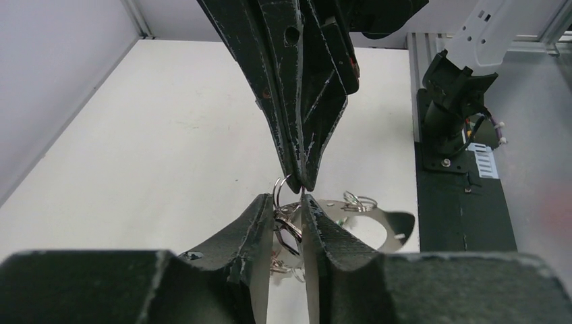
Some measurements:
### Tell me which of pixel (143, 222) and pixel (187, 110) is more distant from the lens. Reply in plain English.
Pixel (187, 110), I'd say.

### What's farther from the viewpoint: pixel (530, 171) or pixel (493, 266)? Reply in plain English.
Pixel (530, 171) is farther.

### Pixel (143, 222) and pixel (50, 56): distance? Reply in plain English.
Estimated: 0.400 m.

